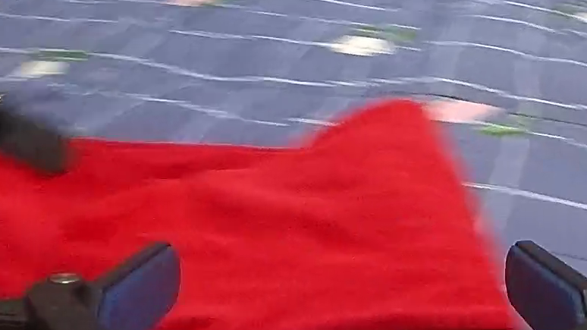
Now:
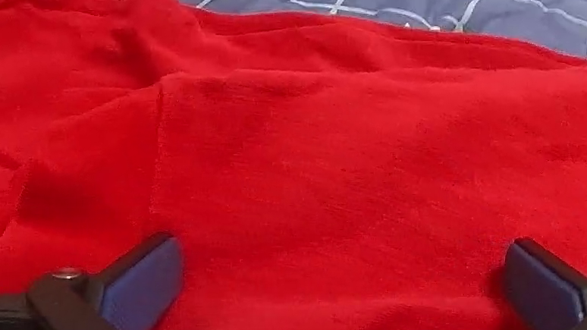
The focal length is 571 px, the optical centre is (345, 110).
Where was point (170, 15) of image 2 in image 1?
out of view
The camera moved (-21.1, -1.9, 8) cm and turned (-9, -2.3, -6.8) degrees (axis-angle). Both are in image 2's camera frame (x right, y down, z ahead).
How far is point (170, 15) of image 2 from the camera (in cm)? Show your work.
In image 1: out of view, so can't triangulate
Depth ≈ 21.4 cm
